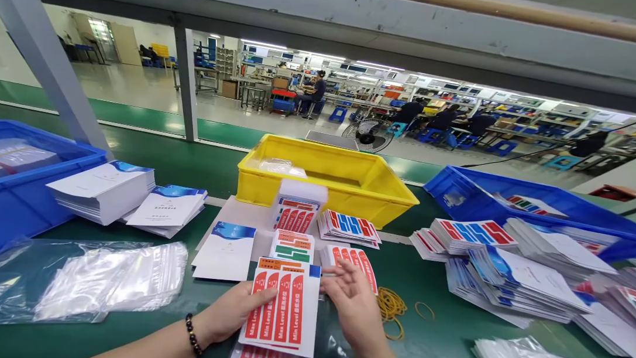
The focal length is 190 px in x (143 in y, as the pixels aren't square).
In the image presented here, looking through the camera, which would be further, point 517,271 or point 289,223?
point 517,271

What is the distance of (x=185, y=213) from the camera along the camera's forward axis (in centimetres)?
33.8

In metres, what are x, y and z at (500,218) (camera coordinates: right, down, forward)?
(0.539, 0.159, 0.722)

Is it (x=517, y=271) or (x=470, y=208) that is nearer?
(x=517, y=271)

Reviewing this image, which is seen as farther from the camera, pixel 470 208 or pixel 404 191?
pixel 470 208

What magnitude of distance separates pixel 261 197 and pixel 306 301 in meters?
0.325

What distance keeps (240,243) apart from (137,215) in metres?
0.225

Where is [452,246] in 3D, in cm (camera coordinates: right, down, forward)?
(32.1, 22.3, 55.9)

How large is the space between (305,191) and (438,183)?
76.2 centimetres

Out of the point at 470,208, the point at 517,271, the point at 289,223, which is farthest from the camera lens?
the point at 470,208

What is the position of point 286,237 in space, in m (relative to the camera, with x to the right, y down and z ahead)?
(-0.071, 0.169, 0.405)

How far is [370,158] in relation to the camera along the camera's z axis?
795mm

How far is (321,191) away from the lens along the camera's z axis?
18.01 inches

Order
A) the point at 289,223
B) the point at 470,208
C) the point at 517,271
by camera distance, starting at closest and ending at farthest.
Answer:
the point at 289,223 < the point at 517,271 < the point at 470,208

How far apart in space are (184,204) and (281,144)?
475mm

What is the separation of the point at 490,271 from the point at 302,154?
64.0 cm

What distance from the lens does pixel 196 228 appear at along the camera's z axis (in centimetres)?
41.7

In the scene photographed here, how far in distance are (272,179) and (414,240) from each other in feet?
1.568

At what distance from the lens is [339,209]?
0.557 meters

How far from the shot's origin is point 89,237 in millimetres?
313

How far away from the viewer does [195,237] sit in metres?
0.384

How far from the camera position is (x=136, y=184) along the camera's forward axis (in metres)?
0.314

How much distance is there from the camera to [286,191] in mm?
428
